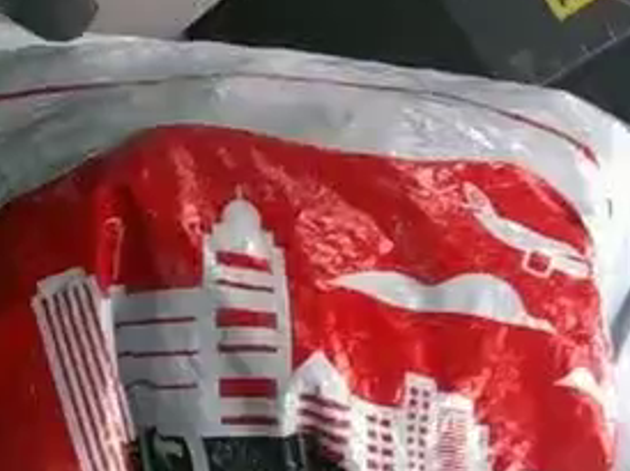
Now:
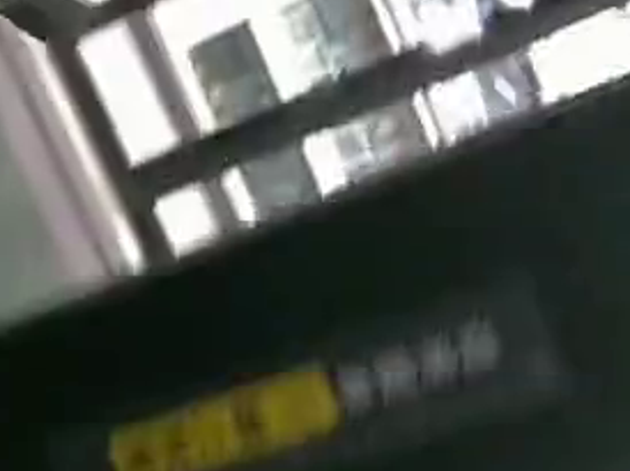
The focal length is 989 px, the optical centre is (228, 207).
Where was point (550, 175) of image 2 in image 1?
out of view
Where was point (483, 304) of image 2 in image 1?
out of view
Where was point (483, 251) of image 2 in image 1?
out of view
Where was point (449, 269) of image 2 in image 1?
out of view
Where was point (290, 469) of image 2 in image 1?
out of view
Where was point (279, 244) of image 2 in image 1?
out of view
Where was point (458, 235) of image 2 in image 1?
out of view
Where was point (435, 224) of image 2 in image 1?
out of view
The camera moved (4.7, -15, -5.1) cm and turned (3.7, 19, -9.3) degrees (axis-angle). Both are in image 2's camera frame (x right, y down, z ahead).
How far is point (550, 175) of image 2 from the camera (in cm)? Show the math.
Match in image 1: out of view, so can't triangulate
Depth ≈ 38.2 cm
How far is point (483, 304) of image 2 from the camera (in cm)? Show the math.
Match in image 1: out of view, so can't triangulate
Depth ≈ 37.6 cm
